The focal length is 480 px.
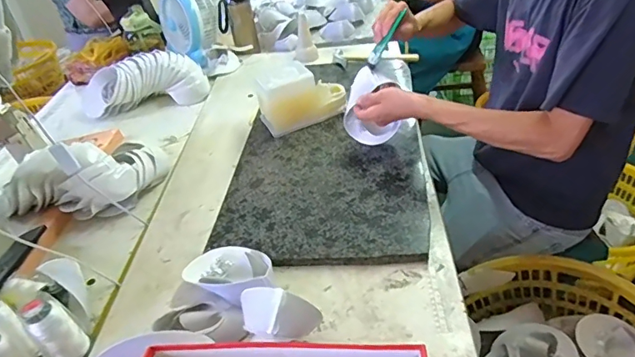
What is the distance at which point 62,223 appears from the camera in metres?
0.987

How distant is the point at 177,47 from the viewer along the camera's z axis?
1.591 meters

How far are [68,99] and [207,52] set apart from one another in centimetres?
47.3

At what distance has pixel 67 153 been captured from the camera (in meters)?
0.873

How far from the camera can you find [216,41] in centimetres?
154.6

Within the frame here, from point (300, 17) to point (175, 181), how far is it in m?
0.698

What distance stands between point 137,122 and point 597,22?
1107 millimetres

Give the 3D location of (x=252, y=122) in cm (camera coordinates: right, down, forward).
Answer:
(-16.0, -13.8, 118.3)

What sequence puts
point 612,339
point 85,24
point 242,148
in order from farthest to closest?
point 85,24 > point 242,148 > point 612,339

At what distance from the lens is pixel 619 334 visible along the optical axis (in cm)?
86.6

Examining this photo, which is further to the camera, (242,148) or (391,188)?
(242,148)

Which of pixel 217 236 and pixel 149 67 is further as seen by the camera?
pixel 149 67

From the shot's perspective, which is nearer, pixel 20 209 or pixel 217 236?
pixel 217 236

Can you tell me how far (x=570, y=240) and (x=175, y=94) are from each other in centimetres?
106.3

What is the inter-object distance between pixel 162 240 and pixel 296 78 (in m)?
0.439

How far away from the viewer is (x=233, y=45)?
1565 millimetres

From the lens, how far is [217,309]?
703mm

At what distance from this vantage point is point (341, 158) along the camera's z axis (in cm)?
99.8

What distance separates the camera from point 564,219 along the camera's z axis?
3.369 feet

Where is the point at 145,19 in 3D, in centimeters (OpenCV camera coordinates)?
(-56.5, -52.1, 158.2)

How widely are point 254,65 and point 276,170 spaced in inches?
24.78

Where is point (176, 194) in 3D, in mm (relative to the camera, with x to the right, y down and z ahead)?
(-294, 34, 1004)

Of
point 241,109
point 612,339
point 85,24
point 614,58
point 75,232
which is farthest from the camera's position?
point 85,24
